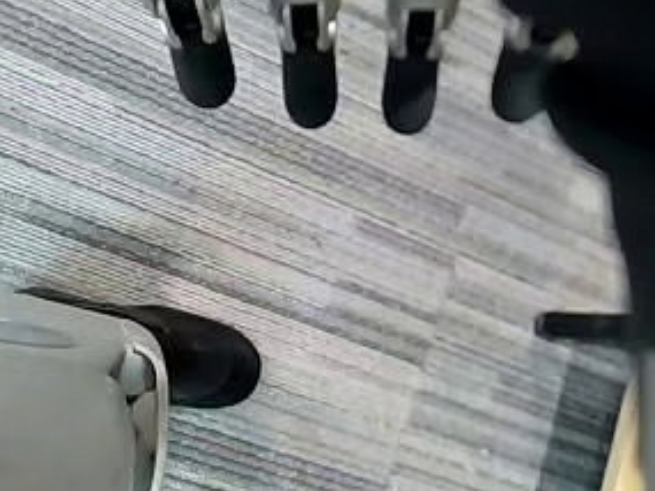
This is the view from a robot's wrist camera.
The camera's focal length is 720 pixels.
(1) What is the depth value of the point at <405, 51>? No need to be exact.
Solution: around 6 inches
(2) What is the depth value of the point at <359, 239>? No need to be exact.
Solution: around 22 inches
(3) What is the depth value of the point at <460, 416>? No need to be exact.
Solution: around 22 inches
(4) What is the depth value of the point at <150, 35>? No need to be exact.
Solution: around 21 inches
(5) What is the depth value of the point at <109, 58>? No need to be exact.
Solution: around 20 inches
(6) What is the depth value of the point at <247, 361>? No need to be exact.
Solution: around 20 inches
